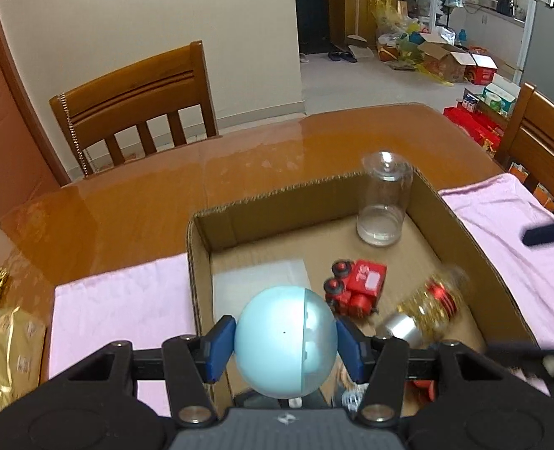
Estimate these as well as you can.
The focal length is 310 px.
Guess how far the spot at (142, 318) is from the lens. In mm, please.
Close to 303 mm.
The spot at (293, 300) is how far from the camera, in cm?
The camera is 13.5 cm from the spot at (293, 300).
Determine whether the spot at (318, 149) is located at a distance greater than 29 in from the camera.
no
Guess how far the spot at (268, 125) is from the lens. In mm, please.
Depth: 544 mm.
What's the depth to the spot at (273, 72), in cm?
About 188.4 cm.
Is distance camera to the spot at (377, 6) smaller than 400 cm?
yes
